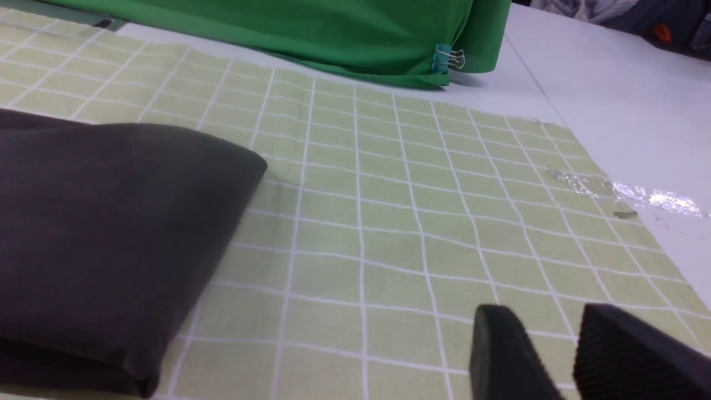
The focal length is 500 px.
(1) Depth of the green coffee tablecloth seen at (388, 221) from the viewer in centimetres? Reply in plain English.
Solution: Seen from the camera, the green coffee tablecloth seen at (388, 221) lies at a depth of 40.2 cm.
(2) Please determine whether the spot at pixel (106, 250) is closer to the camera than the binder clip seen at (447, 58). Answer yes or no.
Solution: Yes
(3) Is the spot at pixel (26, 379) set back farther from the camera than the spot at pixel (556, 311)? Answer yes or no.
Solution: No
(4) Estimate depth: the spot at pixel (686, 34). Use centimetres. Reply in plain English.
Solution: The distance from the camera to the spot at pixel (686, 34) is 128.6 cm.
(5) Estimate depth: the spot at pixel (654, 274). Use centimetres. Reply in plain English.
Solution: The estimated depth of the spot at pixel (654, 274) from the camera is 42.3 cm.
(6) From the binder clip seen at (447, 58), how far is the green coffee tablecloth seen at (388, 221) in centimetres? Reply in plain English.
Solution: Measured in 3D, the distance from the binder clip seen at (447, 58) to the green coffee tablecloth seen at (388, 221) is 33.5 cm.
